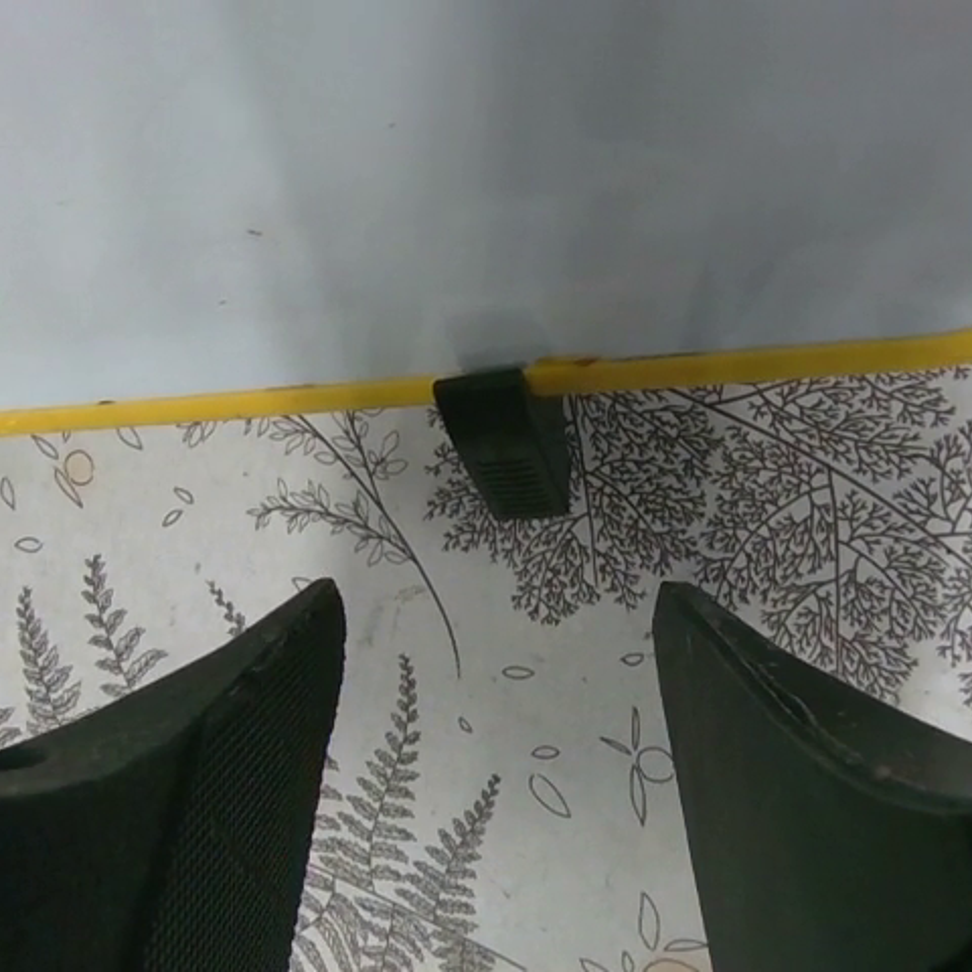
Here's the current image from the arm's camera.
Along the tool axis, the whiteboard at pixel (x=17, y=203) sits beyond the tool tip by 1.6 cm.
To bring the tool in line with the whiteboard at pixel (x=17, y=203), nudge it left.
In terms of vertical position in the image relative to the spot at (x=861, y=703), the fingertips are further up.
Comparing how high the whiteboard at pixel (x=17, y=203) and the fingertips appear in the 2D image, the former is higher.
